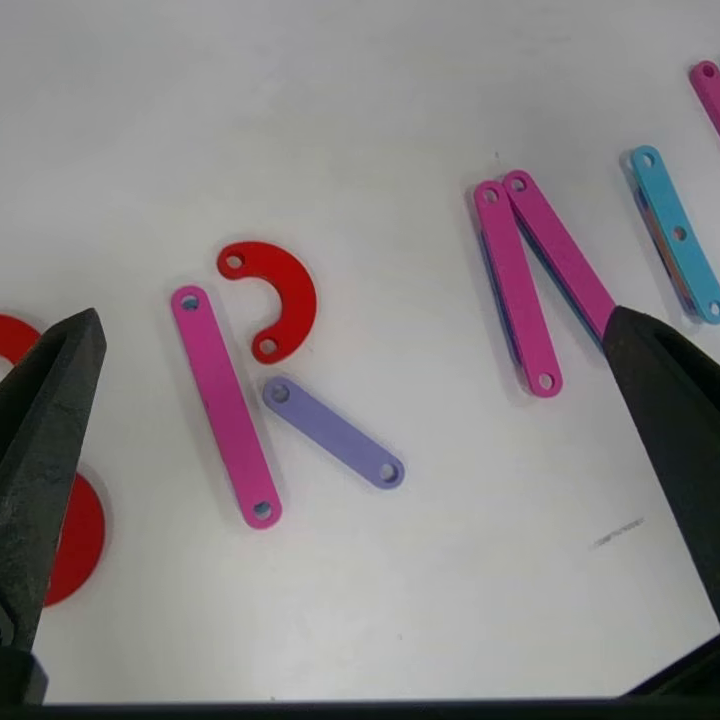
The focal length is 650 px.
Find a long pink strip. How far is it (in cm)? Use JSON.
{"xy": [530, 336], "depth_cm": 36.2}
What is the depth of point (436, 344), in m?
0.36
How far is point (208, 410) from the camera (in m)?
0.33
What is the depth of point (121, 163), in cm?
35.9
